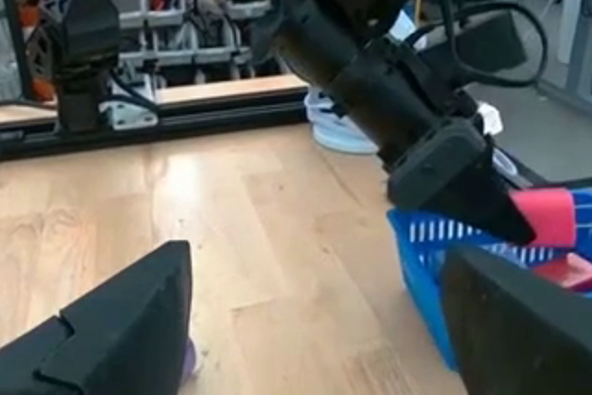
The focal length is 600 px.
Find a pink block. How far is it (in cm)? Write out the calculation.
Pixel: (548, 218)
Endpoints: (542, 189), (542, 246)
Apparent span = 246 − 189 = 57 px
Real span ≈ 3.6 cm
Distance = focal length × real span ÷ apparent span = 600 × 3.6 ÷ 57 = 37.9 cm
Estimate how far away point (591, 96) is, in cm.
285.9
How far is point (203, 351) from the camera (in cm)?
38.3
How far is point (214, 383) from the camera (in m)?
0.36
